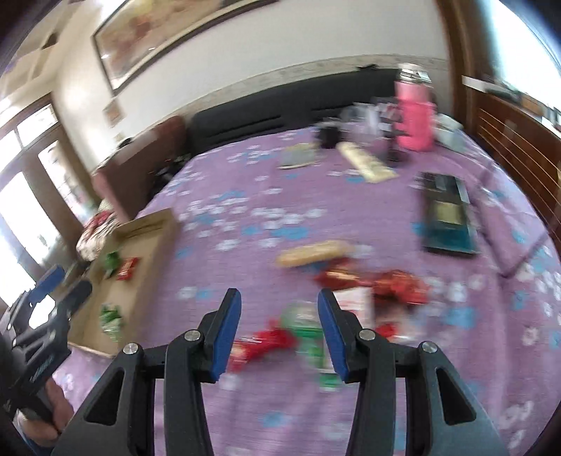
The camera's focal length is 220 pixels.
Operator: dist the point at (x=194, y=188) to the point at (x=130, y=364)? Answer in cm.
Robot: approx 51.5 cm
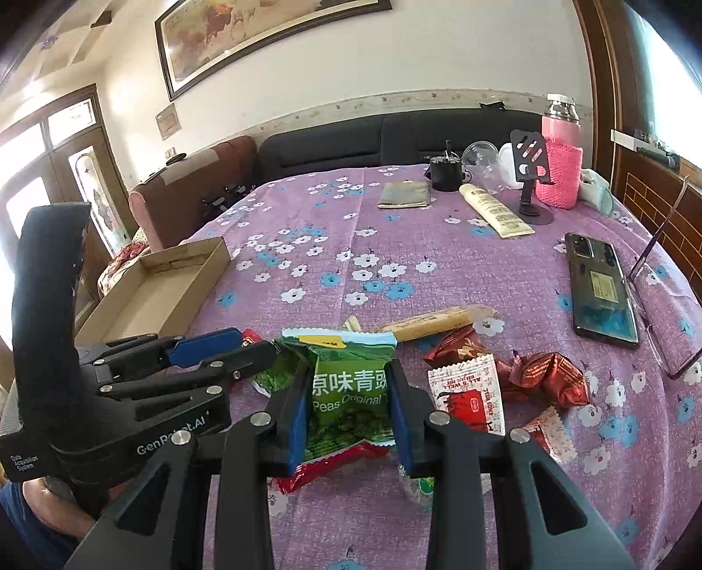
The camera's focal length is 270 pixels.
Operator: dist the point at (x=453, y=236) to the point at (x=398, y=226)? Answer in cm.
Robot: approx 7.5 cm
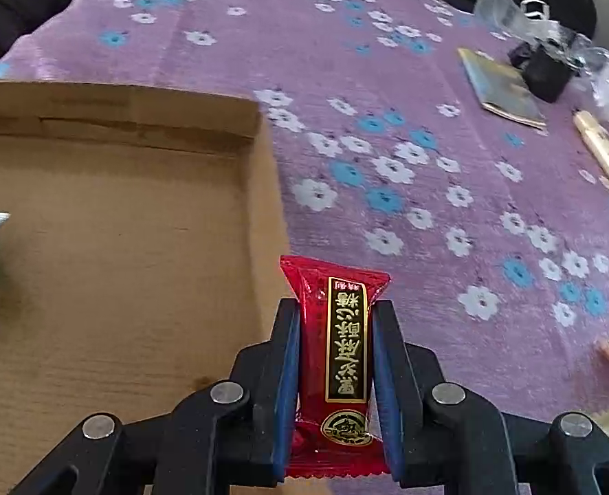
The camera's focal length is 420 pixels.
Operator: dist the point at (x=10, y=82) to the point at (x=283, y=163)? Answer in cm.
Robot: approx 16.9 cm
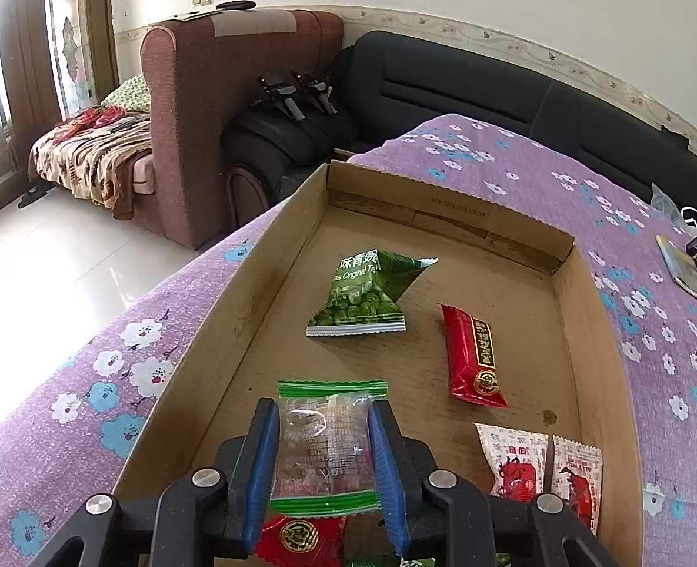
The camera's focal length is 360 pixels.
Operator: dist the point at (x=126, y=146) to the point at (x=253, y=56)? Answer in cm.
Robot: approx 67.7 cm
